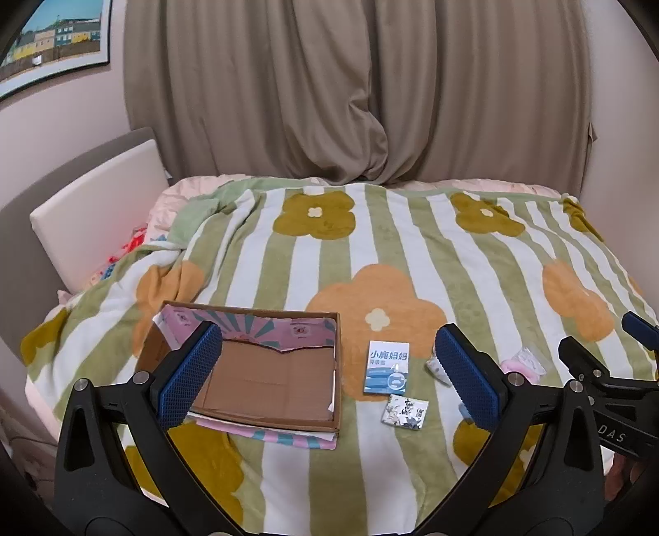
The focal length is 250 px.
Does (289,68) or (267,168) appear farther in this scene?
(267,168)

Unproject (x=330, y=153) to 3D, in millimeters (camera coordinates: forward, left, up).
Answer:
(897, -2, 367)

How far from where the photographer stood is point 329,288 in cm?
53.0

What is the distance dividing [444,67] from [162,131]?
1.268m

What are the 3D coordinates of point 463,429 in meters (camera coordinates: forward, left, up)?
(0.274, -0.203, -0.270)

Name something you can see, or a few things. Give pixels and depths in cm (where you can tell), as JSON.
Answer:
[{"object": "white headboard", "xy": [99, 210]}, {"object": "floral packet", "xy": [406, 412], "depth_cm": 30.3}, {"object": "blue-white carton", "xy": [387, 367], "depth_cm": 35.6}]

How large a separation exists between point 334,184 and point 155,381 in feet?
3.027

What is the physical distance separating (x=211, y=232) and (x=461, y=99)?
1032 mm

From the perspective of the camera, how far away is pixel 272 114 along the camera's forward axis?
907mm

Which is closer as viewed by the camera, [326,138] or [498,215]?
[498,215]

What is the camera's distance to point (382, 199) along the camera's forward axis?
815mm

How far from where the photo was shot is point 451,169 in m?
0.995

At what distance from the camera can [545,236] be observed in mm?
561

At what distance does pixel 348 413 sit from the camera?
0.325m

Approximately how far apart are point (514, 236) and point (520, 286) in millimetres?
201

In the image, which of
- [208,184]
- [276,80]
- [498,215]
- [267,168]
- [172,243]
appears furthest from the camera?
[267,168]

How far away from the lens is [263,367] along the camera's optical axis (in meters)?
0.386

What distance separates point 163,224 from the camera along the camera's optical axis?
66.6 cm
